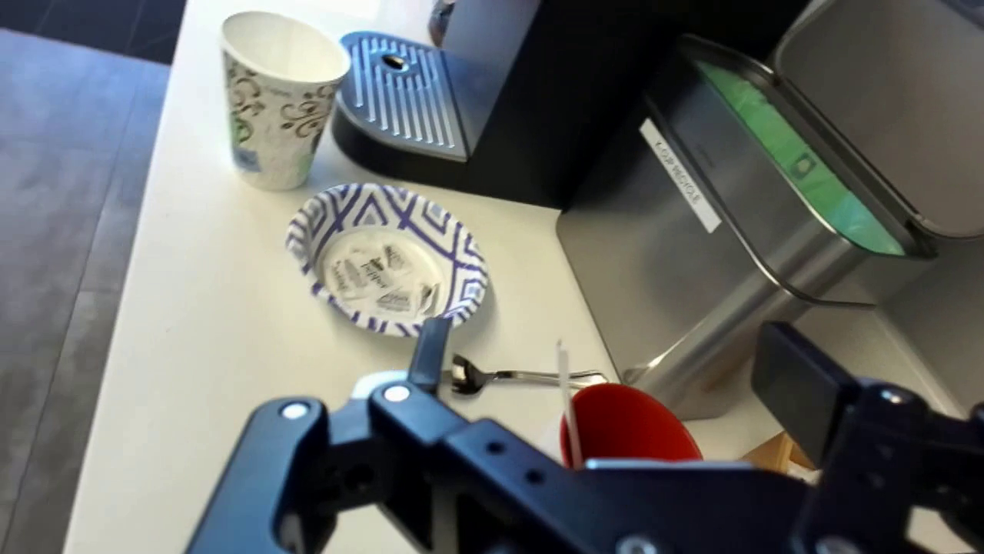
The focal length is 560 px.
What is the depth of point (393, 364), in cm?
39.9
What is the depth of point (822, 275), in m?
0.350
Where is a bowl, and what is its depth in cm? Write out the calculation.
Pixel: (463, 253)
Endpoints: (308, 201), (470, 318)
Size in the image = √((470 − 308)² + (318 − 201)²) = 200 px
Real size ≈ 14.9 cm
Distance from the camera = focal length × real size ÷ size in the image = 560 × 14.9 ÷ 200 = 41.7 cm
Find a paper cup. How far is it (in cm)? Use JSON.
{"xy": [277, 124], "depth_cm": 40.6}
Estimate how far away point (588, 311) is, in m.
0.524
